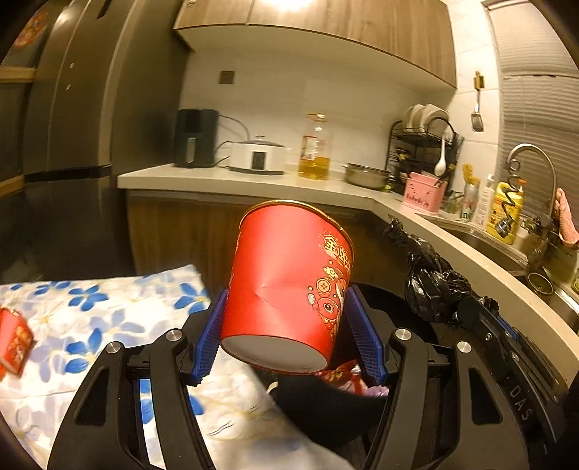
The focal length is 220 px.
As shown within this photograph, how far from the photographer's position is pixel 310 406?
208 mm

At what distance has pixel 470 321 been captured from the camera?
10.7 centimetres

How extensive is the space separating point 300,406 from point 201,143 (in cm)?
107.1

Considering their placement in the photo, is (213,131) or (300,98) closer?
(213,131)

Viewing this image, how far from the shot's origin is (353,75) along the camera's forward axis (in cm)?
107.2

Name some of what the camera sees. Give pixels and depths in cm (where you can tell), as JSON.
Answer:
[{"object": "large red paper cup", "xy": [286, 286], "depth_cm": 9.2}, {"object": "bag", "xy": [431, 278], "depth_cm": 13.4}, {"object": "curved counter", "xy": [452, 246], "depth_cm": 36.7}, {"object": "dark round trash bin", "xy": [326, 405], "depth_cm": 19.1}, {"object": "blue-flowered tablecloth", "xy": [91, 325]}]

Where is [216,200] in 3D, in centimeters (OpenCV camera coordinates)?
(-25.0, -12.6, 75.2)

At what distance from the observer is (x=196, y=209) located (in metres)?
0.756

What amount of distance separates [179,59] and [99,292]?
48.27 inches

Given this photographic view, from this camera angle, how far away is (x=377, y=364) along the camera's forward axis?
2.51 inches

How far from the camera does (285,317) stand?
81 millimetres

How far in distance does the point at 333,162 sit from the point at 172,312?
1.192 m

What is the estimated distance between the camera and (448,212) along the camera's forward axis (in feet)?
2.997

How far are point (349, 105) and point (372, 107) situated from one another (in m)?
0.155

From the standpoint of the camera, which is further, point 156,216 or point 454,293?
point 156,216

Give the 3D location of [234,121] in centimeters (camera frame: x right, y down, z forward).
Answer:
(-30.5, -65.4, 112.3)

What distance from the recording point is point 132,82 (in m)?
0.552

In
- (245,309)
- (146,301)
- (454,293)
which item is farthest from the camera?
(146,301)
